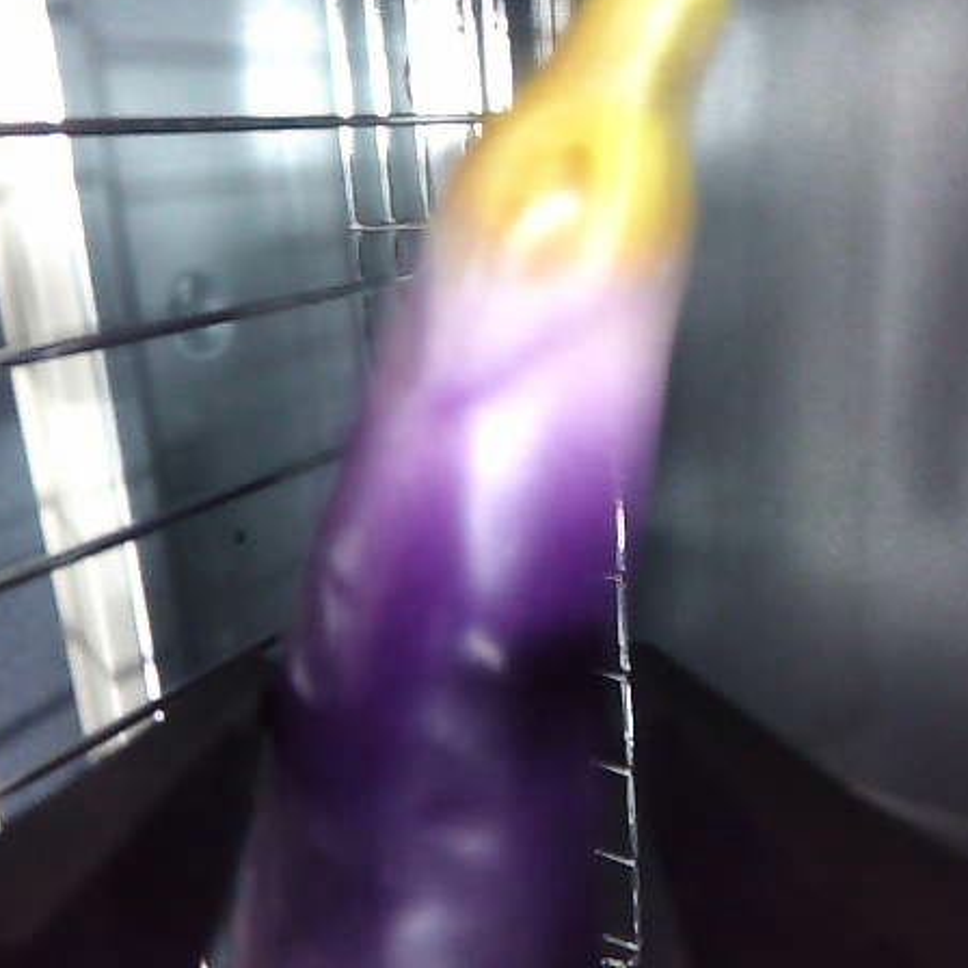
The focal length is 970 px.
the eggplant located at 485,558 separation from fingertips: 2.3 cm
